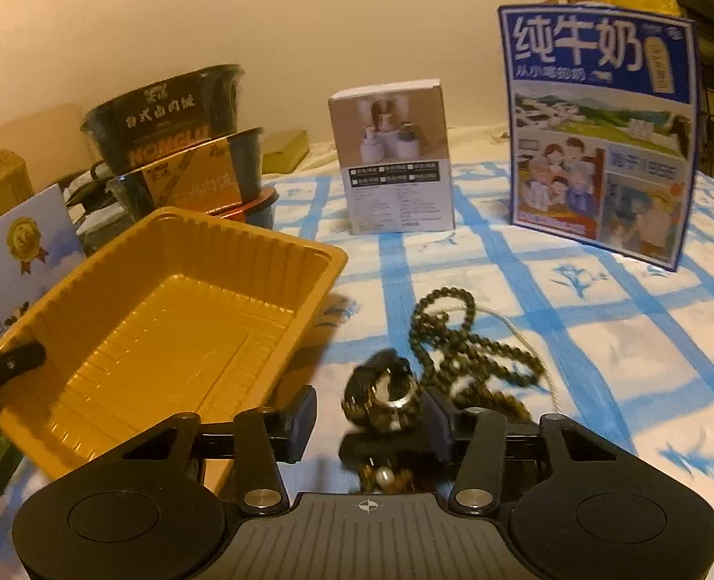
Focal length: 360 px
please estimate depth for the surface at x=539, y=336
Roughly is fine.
0.25 m
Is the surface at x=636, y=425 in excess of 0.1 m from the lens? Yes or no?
yes
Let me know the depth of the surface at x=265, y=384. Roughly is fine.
0.20 m
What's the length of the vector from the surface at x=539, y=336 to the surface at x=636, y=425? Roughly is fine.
0.11 m
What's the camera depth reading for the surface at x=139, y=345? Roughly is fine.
0.28 m
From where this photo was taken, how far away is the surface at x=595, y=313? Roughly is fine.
0.26 m
